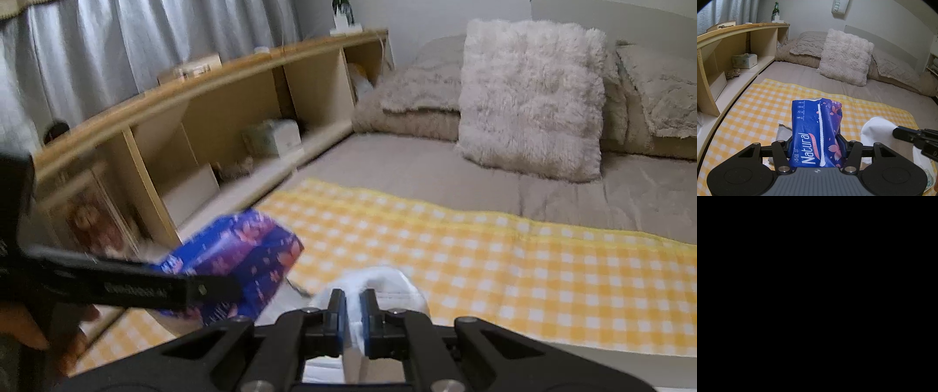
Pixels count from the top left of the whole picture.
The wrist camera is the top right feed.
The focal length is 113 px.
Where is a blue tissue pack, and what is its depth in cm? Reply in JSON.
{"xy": [815, 132], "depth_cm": 12.3}
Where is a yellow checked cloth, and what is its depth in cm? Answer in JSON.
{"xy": [757, 108], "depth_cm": 38.9}
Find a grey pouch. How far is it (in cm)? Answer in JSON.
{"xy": [783, 131], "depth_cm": 33.0}
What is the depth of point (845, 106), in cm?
52.4
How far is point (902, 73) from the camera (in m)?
0.829
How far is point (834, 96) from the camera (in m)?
0.571
